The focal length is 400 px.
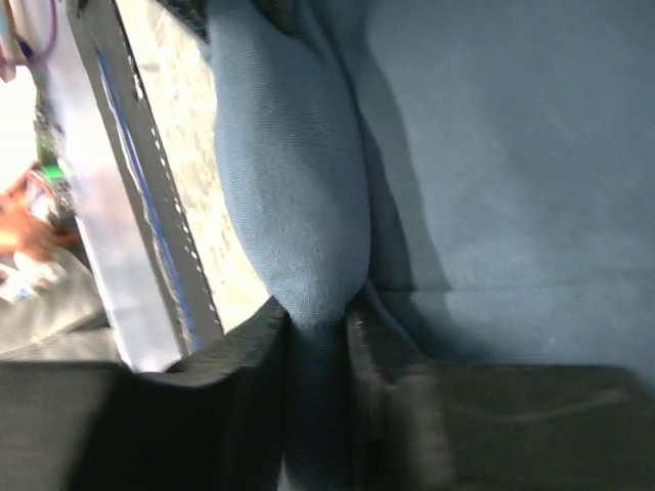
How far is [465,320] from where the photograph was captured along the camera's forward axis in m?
0.119

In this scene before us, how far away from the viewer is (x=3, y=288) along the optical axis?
782 mm

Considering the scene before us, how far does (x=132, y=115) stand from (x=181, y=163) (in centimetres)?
9.9

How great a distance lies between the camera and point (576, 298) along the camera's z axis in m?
0.095

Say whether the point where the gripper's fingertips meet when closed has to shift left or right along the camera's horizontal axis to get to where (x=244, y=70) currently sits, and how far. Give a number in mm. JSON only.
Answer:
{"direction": "left", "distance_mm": 20}

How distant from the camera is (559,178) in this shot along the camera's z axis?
0.091 metres

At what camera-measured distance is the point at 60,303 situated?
851 mm

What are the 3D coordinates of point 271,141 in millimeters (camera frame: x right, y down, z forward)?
(-18, -28, 111)

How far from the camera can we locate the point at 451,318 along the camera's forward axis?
123 millimetres

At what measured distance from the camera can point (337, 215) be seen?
0.376 ft

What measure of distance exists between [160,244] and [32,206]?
0.694 m

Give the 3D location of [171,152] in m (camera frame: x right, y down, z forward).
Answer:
(-0.121, -0.066, 0.294)

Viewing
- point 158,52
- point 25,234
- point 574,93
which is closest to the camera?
point 574,93

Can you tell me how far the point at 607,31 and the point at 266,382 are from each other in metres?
0.101

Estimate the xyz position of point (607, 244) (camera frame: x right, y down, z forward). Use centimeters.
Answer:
(6.0, 0.0, 8.7)

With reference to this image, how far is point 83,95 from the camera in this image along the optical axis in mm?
445

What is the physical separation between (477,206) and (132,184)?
0.348 m

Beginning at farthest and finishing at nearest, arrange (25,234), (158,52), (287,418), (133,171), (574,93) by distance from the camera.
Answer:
(25,234) → (133,171) → (158,52) → (287,418) → (574,93)

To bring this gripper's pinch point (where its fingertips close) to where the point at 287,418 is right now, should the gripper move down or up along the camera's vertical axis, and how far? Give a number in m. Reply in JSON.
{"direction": "down", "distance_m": 0.030}

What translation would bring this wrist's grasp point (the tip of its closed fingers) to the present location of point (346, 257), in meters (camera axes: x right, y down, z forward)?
(0.008, -0.014, -0.034)

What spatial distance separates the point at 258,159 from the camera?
0.112 metres

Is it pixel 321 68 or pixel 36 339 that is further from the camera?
pixel 36 339

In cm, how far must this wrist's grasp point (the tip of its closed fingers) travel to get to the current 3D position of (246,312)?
12.3

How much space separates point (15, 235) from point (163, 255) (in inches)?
24.49

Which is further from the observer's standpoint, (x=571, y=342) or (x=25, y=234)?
(x=25, y=234)

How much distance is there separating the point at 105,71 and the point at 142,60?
0.309ft

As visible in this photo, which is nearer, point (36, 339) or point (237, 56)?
point (237, 56)
